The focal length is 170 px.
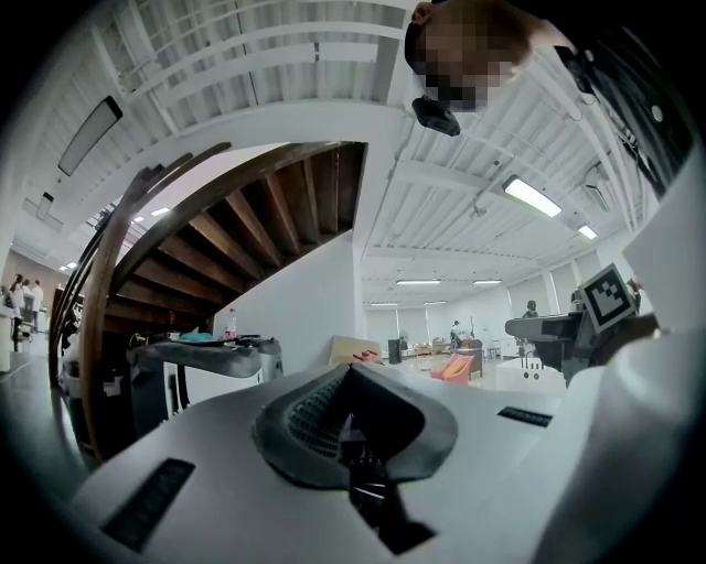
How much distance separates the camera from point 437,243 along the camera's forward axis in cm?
271.4

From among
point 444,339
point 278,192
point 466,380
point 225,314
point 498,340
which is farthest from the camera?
point 444,339

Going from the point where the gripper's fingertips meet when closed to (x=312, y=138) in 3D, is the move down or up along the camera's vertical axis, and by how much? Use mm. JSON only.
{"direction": "up", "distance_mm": 996}

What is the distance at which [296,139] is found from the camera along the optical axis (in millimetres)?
864

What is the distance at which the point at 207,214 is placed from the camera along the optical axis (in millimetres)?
874

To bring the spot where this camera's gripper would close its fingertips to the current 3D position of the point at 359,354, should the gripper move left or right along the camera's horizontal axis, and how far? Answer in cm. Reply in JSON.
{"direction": "right", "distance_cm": 11.6}

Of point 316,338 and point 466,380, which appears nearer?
point 316,338

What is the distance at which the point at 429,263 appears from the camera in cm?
340.1

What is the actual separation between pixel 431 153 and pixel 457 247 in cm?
215.3

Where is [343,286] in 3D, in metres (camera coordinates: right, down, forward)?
(-0.044, 0.055, 1.993)

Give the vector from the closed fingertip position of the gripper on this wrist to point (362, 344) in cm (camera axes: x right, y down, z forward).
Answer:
(16.1, 64.2, 168.7)

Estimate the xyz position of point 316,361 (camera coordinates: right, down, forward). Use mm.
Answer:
(-346, 886, 1732)

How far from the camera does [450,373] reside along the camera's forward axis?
8.153ft

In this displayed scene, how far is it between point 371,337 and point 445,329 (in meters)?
2.690

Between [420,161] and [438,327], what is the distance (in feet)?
18.608

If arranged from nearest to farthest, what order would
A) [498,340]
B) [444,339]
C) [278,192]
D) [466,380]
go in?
[278,192] → [466,380] → [498,340] → [444,339]

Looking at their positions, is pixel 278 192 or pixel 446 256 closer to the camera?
pixel 278 192

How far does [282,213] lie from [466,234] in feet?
8.973

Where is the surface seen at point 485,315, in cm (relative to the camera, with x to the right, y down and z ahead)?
(459.6, 110.5, 453.7)

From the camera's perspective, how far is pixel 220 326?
169.8 cm

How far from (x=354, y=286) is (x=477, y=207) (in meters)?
1.623

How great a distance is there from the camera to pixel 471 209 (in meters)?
1.792

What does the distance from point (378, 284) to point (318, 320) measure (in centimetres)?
282.2

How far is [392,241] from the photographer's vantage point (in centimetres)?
268.8

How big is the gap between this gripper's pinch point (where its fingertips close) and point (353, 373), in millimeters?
13

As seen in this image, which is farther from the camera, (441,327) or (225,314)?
(441,327)

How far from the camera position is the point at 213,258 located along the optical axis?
1.226 meters
